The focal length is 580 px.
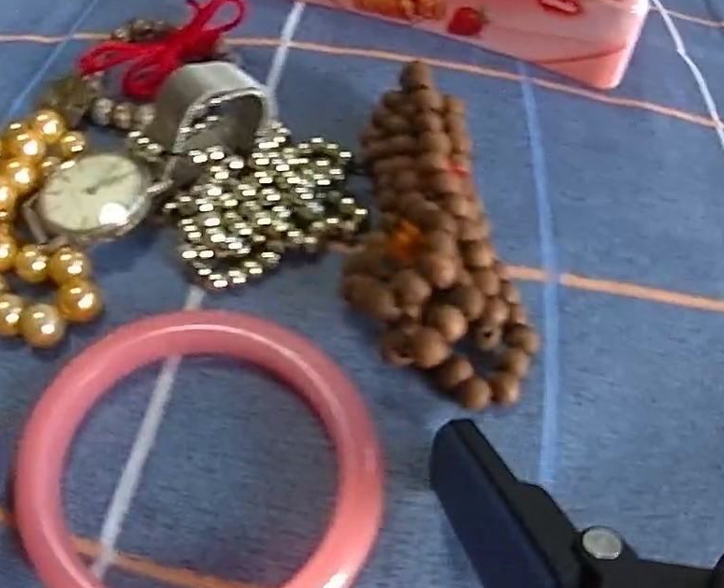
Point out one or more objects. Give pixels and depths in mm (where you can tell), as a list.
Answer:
- pink bangle (199,487)
- watch (94,202): 138 mm
- round table (698,239): 167 mm
- metal bead chain (263,216)

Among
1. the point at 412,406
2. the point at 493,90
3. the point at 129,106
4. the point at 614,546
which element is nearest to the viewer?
the point at 614,546

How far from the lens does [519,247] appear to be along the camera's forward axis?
0.517 ft

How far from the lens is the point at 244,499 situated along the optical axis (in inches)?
4.48

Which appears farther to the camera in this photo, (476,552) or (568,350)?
(568,350)

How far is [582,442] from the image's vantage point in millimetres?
128

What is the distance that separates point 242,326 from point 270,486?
0.122 feet

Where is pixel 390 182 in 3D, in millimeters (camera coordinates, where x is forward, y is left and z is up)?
(148, -8, 29)

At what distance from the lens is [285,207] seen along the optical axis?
146 mm

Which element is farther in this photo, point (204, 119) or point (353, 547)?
point (204, 119)

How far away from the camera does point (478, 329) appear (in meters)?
0.130

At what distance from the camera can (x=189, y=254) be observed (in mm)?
137

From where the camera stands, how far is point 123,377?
0.408 ft

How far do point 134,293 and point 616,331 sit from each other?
5.07 inches

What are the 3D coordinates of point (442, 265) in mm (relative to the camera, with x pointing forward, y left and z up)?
(119, -17, 6)

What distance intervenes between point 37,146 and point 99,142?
0.086 feet

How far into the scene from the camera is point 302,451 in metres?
0.121

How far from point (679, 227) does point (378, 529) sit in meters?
0.135
